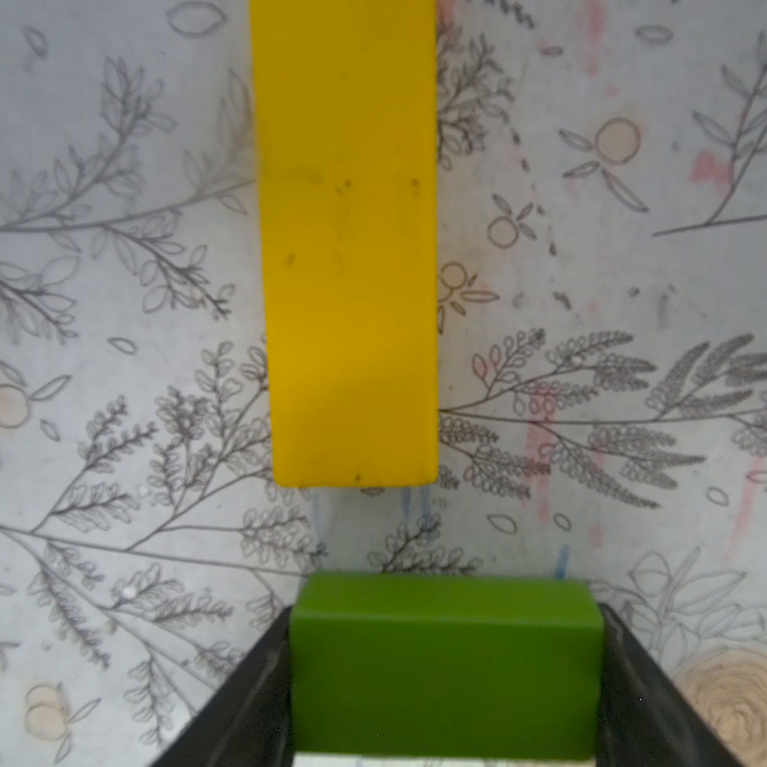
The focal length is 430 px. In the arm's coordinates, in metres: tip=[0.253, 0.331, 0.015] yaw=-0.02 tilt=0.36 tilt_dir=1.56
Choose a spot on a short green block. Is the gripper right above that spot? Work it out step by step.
Short green block: at (436, 666)
Going straight down, the gripper lands at: (447, 629)
Gap right in the image: about -0.002 m
Gap up in the image: about 0.003 m
Image right, in the arm's axes = (cos(yaw), sin(yaw)) = (cos(-0.02), sin(-0.02)) = (1.000, -0.020)
Image up, in the arm's axes = (-sin(yaw), cos(yaw)) = (0.020, 1.000)
Move = gap right * image right + gap up * image up = -0.002 * (1.000, -0.020) + 0.003 * (0.020, 1.000) = (-0.002, 0.003) m
Target = tip + move = (0.253, 0.331) + (-0.002, 0.003) = (0.251, 0.334) m
Length of the move = sqrt((-0.002)^2 + 0.003^2) = 0.004 m
Lined up (within 0.02 m)? 0.004 < 0.02, so yes
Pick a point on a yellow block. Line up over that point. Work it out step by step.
Yellow block: at (342, 57)
Going straight down, the gripper lands at: (447, 629)
Gap right in the image: about -0.017 m
Gap up in the image: about 0.101 m
Image right, in the arm's axes = (cos(yaw), sin(yaw)) = (cos(-0.02), sin(-0.02)) = (1.000, -0.020)
Image up, in the arm's axes = (-sin(yaw), cos(yaw)) = (0.020, 1.000)
Move = gap right * image right + gap up * image up = -0.017 * (1.000, -0.020) + 0.101 * (0.020, 1.000) = (-0.015, 0.101) m
Target = tip + move = (0.253, 0.331) + (-0.015, 0.101) = (0.238, 0.432) m
Length of the move = sqrt((-0.015)^2 + 0.101^2) = 0.102 m
Lined up to begin with (within 0.02 m)? 0.102 >= 0.02, so no
